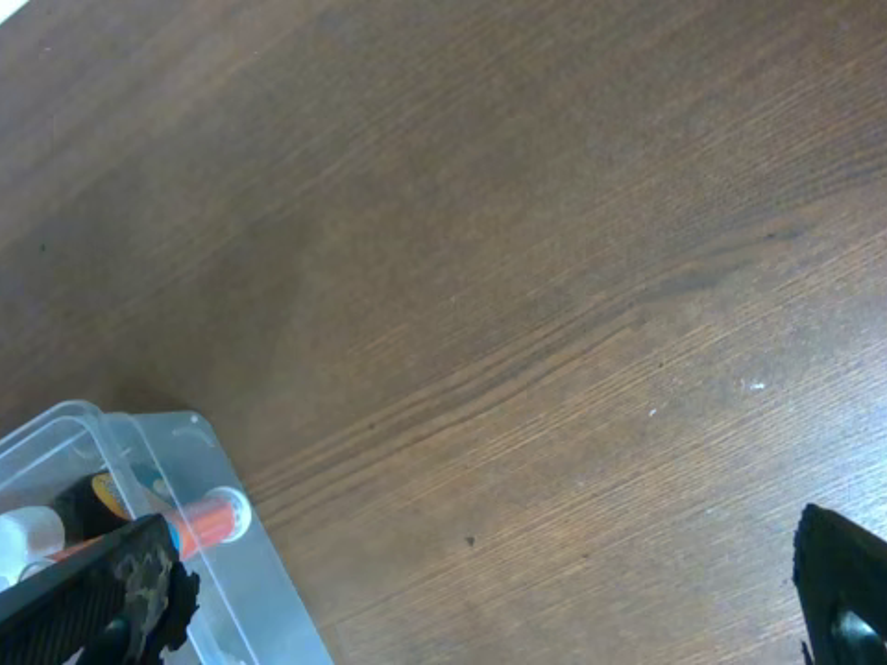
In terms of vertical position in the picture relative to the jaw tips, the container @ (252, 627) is further down.
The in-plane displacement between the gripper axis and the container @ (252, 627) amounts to 0.12 m to the left and 0.21 m down.
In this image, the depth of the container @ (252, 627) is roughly 0.33 m.
